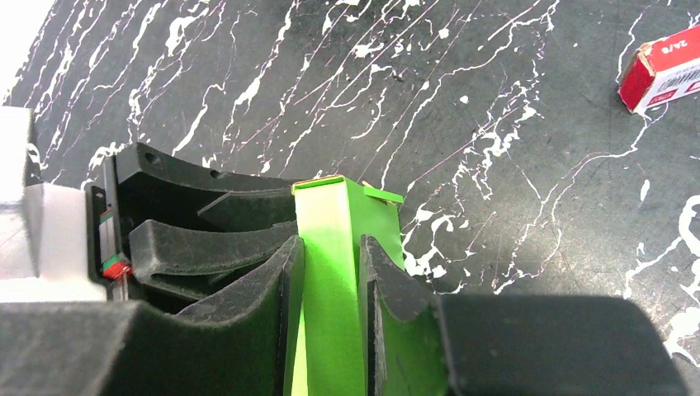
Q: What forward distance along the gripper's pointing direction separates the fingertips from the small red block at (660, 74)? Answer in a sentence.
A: Counting only the direction the gripper points, the small red block at (660, 74) is ahead of the jaw tips by 0.049 m.
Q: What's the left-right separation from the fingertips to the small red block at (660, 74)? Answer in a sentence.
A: Measured left/right from the fingertips, the small red block at (660, 74) sits 0.136 m right.
